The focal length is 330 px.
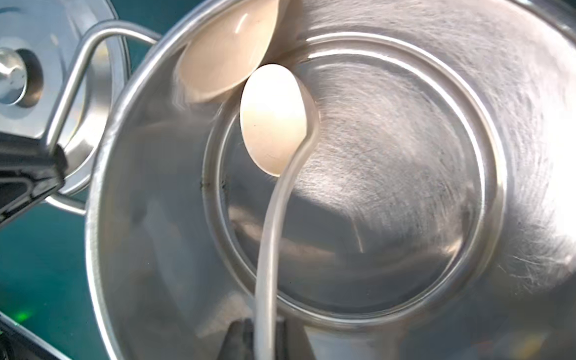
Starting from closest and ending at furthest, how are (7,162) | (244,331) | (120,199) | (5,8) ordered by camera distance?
(244,331) → (7,162) → (120,199) → (5,8)

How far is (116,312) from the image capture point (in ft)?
0.61

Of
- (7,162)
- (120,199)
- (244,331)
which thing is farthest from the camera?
(120,199)

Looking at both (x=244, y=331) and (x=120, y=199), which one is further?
(x=120, y=199)

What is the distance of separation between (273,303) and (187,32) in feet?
0.39

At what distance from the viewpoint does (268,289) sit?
0.09 metres

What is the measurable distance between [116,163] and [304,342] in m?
0.14

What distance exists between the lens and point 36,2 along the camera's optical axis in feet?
1.07

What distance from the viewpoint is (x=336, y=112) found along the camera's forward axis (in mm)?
306

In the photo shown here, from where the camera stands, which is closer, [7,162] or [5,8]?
[7,162]

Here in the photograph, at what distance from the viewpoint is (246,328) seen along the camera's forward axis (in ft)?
0.29

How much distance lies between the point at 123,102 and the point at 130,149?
3.3cm

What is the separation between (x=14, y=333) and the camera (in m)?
0.40

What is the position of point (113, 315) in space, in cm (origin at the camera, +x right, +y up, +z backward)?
(-9.8, -7.0, -18.2)

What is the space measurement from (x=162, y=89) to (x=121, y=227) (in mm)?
81

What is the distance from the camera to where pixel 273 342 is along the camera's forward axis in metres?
0.08

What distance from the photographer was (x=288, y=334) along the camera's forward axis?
0.285 feet

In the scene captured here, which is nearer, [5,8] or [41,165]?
[41,165]

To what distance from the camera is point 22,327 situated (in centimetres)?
40.3

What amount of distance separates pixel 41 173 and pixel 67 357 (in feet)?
1.16

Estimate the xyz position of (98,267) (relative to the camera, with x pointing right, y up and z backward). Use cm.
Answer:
(-10.2, -4.3, -17.2)

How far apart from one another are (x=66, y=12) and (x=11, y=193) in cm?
26.6

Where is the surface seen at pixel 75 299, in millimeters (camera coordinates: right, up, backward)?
(-255, -132, -384)
